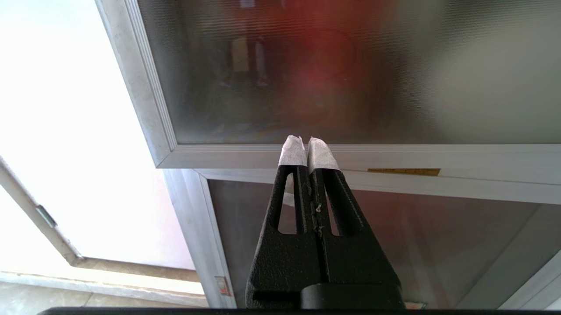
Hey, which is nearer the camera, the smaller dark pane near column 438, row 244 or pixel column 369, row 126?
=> Pixel column 369, row 126, I think.
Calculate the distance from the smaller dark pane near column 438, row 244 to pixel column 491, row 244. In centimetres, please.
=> ~7.8 cm
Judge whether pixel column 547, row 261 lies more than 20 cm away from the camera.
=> yes
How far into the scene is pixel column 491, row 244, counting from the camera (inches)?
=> It's about 17.2 in away.
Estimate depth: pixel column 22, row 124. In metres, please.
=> Depth: 0.690 m.
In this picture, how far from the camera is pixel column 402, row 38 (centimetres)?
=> Its depth is about 27.9 cm.
